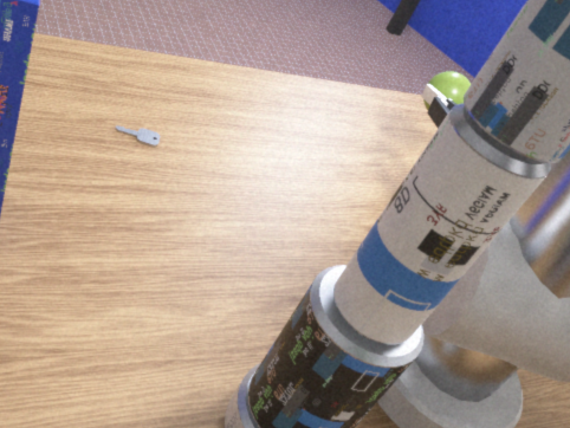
The straight-line distance between the key at x=141, y=136 and the can at x=323, y=375 is 363mm.
Checking the can at x=323, y=375 against the key at x=141, y=136, the farther from the camera turns out to be the key.
The depth of the surface at x=315, y=377 is 383mm.
Relative to the camera, the surface at x=316, y=362 sits at a depth of 378mm.
The picture puts the surface at x=509, y=169 at a depth of 290mm.
